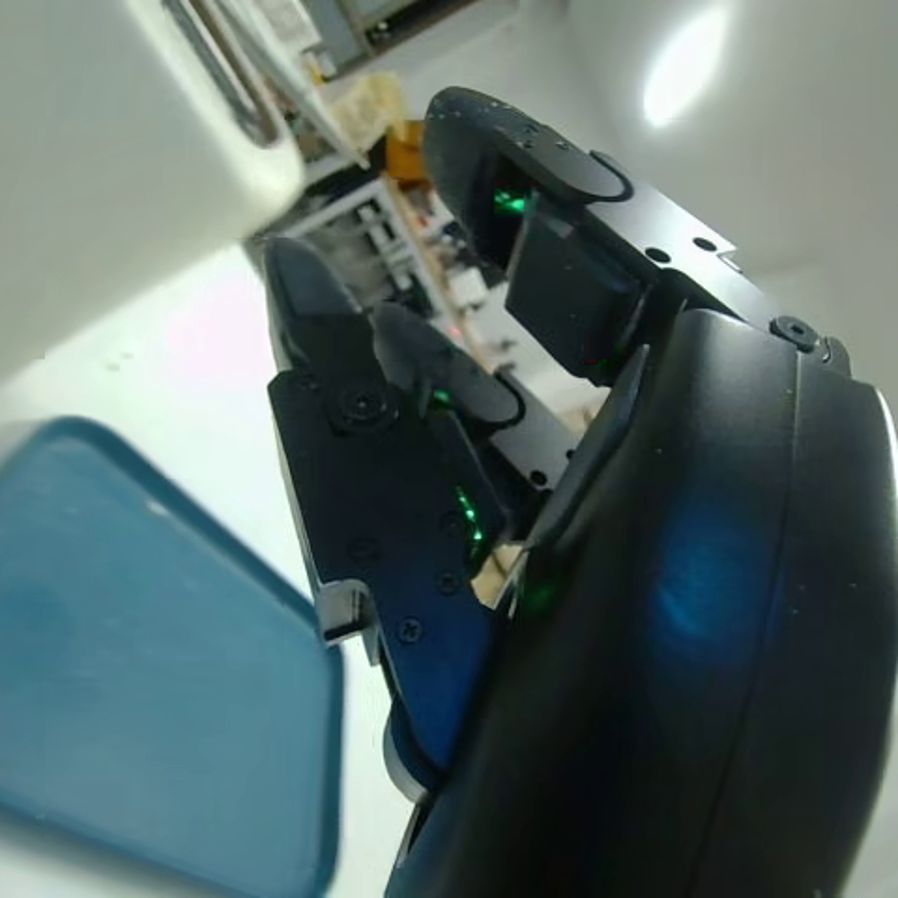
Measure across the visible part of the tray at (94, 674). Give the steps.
Real size: about 16.2 cm
Edges: (81, 835), (204, 513)
Apparent size = sqrt((204 - 81)^2 + (835 - 513)^2) = 345 px
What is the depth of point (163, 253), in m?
0.183
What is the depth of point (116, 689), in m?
0.238
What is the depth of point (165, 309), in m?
0.413
